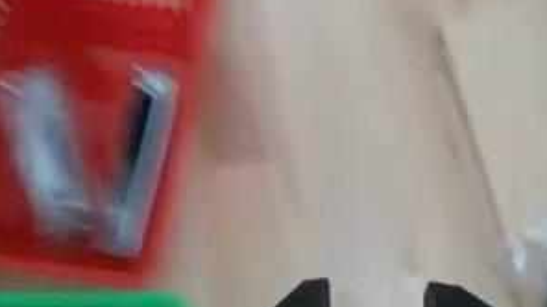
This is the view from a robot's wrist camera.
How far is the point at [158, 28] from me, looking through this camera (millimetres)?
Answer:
Roughly 296 mm
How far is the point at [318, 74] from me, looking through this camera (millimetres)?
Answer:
Roughly 293 mm
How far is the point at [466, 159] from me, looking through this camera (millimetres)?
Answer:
Roughly 280 mm
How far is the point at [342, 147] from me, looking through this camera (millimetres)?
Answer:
Roughly 279 mm
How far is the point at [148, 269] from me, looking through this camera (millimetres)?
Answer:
Roughly 195 mm
